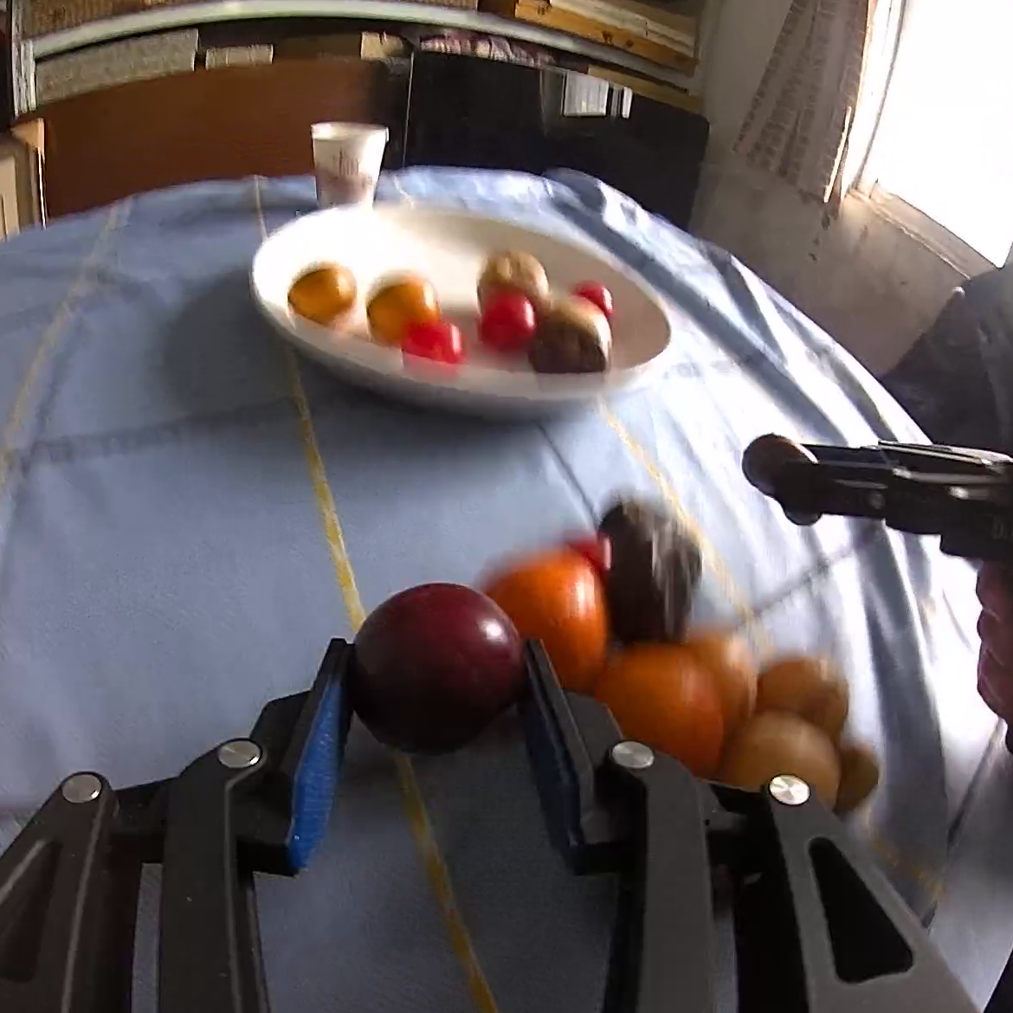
> If the robot grabbed the purple fruit near (439, 654) when it meant to grab the brown fruit near (804, 686), did it err to the right or left?
[A] right
[B] left
[B]
> Which direction, as seen by the camera, would carry the purple fruit near (439, 654) toward the smooth orange fruit near (660, 693) rather than away from it: left or right?
[A] right
[B] left
[A]
> With the camera held level facing north, which way from centre lies the smooth orange fruit near (660, 693), west or east?
[A] west
[B] east
[B]
